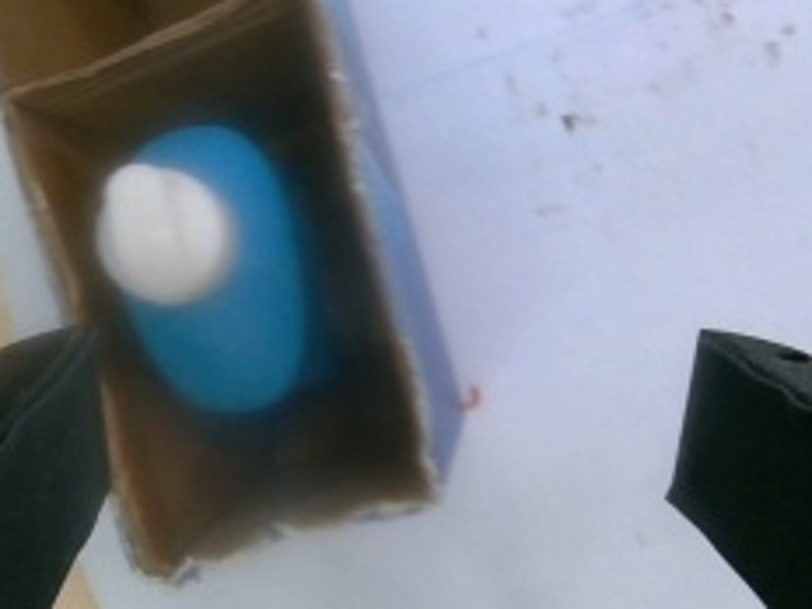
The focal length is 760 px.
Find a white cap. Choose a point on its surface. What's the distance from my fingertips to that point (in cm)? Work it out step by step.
Where the fingertips would meet: at (388, 387), depth ≈ 11.2 cm
White cap: at (166, 232), depth ≈ 18.1 cm
Forward = object depth - fingertip depth = 18.1 - 11.2 = 6.9 cm
Right of the fingertips ≈ -4.6 cm
Down from the fingertips ≈ -3.3 cm
Straight-line distance = √(forward² + right² + down²) = √(6.9² + (-4.6)² + (-3.3)²) = 8.9 cm
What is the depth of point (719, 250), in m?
0.337
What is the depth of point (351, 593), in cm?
37.9
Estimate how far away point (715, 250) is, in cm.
33.7
